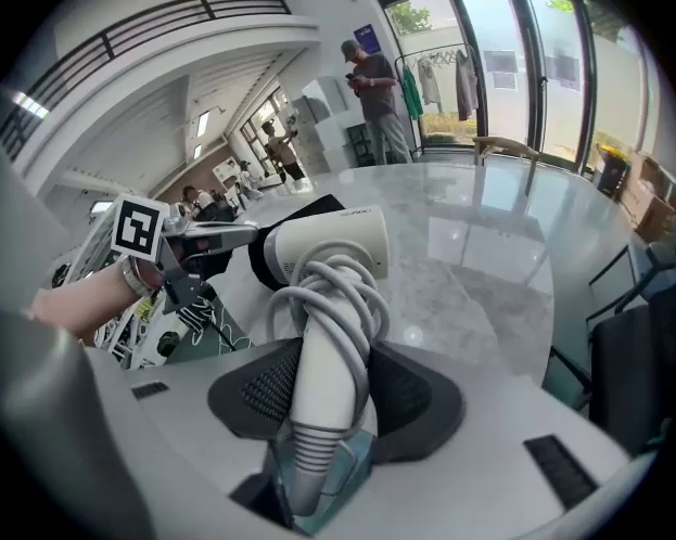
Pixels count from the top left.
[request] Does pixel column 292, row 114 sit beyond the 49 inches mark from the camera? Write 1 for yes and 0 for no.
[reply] 1
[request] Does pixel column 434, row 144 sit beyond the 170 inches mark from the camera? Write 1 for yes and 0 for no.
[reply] 0
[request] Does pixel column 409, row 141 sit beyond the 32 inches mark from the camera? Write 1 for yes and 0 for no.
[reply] 1
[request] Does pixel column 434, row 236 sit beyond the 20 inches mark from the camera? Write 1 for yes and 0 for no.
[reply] 0
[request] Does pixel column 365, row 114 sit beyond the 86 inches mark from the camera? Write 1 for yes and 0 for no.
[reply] 0
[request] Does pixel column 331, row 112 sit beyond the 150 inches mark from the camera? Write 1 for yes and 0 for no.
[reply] 0
